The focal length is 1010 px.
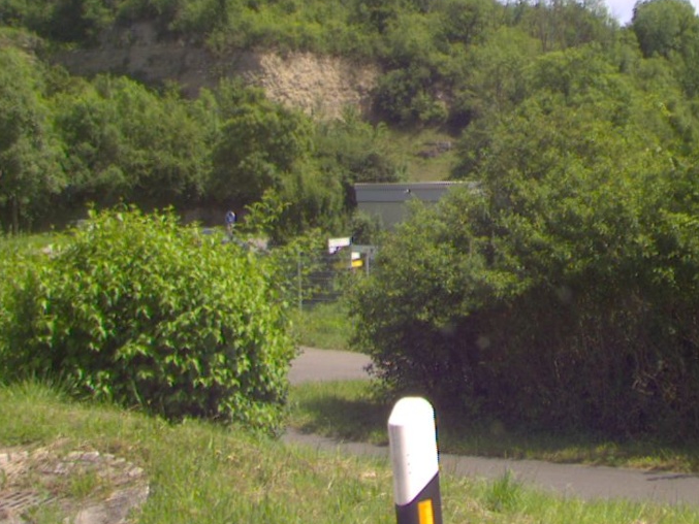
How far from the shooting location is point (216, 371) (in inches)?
316

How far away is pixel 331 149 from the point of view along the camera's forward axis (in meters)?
78.9

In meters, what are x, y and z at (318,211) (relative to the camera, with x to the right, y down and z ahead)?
(-0.93, -1.54, 32.29)

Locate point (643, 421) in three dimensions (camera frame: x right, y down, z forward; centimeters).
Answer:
(380, 198, 1287)

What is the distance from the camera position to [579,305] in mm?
13269

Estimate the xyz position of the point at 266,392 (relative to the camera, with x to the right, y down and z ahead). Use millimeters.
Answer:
(-754, 1166, 9539)

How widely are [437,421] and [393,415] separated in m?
0.95

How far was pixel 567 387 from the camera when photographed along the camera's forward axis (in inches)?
537

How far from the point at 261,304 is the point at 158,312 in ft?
2.72

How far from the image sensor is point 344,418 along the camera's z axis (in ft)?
52.0

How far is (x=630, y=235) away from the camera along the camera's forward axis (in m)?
12.6

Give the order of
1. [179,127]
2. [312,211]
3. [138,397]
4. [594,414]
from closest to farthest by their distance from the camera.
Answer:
[138,397], [594,414], [312,211], [179,127]

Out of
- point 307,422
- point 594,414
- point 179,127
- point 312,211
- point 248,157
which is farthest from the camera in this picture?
point 179,127

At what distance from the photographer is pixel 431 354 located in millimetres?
15430

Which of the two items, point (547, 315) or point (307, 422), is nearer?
point (547, 315)

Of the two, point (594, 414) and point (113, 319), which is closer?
point (113, 319)

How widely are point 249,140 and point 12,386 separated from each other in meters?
59.2

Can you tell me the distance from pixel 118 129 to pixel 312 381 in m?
57.1

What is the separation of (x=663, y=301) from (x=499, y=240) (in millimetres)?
2836

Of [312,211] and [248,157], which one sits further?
[248,157]

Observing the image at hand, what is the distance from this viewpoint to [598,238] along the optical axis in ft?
42.0

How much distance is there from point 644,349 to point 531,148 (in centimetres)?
371

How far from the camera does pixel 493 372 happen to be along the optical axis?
573 inches
